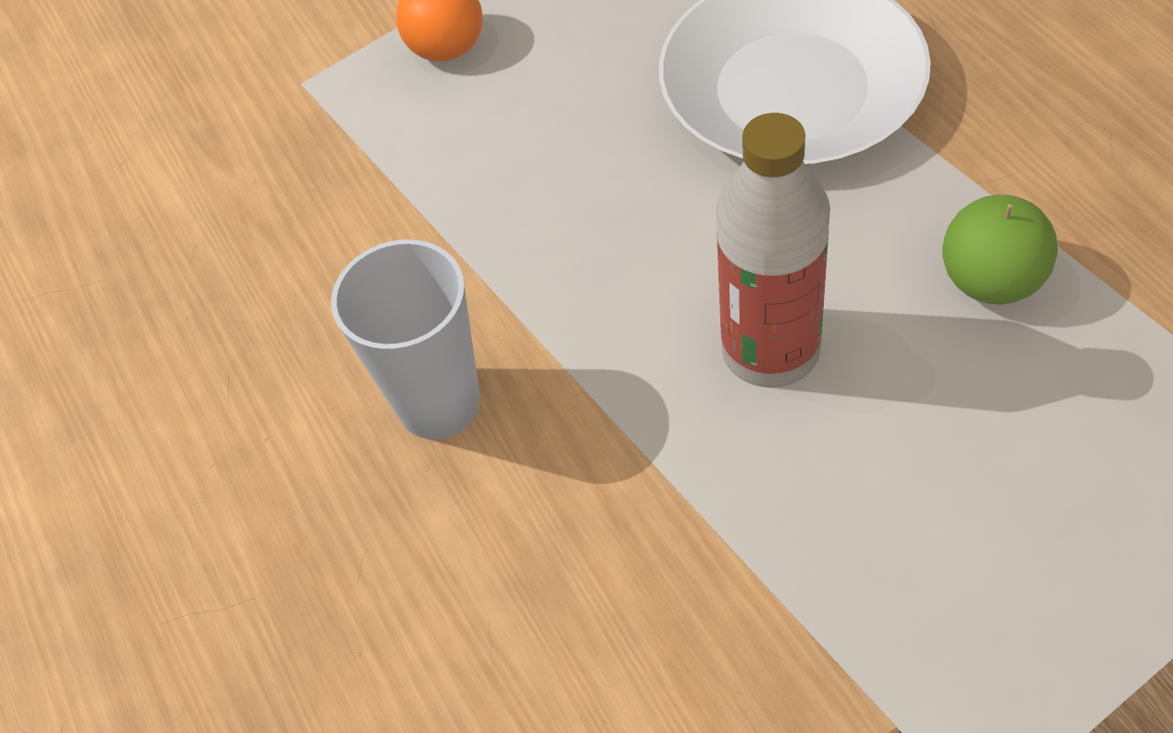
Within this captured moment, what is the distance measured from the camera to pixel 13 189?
93.9 centimetres

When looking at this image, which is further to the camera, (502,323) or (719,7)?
(719,7)

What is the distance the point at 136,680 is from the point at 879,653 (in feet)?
1.293

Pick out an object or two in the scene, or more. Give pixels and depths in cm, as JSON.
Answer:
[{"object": "plate", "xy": [795, 71], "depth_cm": 91.5}, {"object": "bottle", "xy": [772, 257], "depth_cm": 68.3}]

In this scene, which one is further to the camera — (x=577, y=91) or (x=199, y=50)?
(x=199, y=50)

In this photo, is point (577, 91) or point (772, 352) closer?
point (772, 352)

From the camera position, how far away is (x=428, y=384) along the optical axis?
2.402ft

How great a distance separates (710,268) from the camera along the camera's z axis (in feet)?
2.746

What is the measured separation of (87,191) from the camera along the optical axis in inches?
36.60

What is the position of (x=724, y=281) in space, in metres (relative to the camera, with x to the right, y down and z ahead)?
(0.074, -0.046, 0.727)

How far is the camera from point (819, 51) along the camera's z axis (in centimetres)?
92.2

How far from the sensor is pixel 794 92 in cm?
90.4

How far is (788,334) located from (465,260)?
0.227 meters

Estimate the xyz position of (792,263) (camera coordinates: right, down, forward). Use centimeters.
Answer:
(10.5, -5.2, 68.9)

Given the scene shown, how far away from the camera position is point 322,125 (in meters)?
0.940

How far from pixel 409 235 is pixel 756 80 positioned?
256mm

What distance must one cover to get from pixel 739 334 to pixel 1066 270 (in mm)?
212

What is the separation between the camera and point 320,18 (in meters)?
1.001
